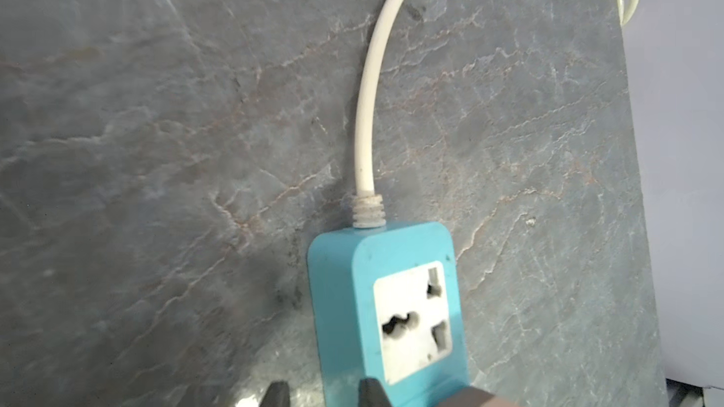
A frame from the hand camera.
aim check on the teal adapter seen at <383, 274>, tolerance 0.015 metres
no
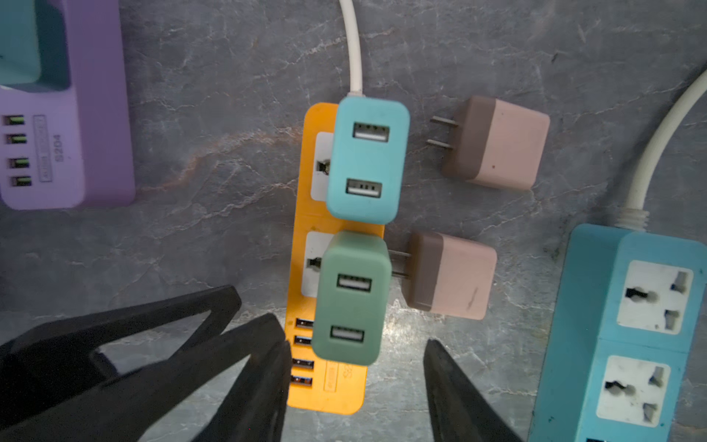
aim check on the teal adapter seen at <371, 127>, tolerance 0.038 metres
no
